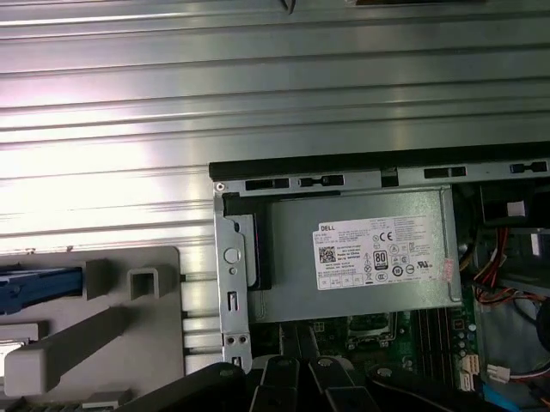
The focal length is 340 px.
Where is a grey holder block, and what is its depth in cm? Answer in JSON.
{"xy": [146, 281], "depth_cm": 34.8}
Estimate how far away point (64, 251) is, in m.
0.368
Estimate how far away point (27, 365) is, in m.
0.220
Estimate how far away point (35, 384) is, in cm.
21.9
